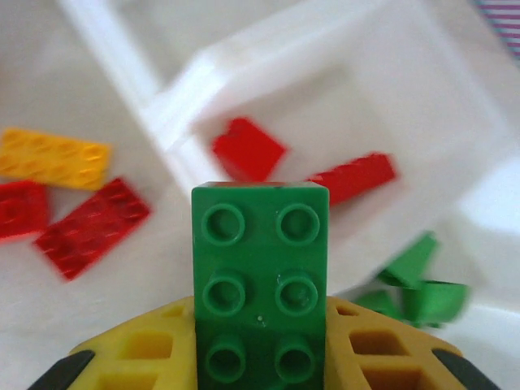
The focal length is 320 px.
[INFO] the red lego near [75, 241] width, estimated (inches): 1.2
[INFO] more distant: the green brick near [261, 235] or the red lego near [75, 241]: red lego
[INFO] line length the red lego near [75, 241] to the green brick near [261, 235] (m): 0.161
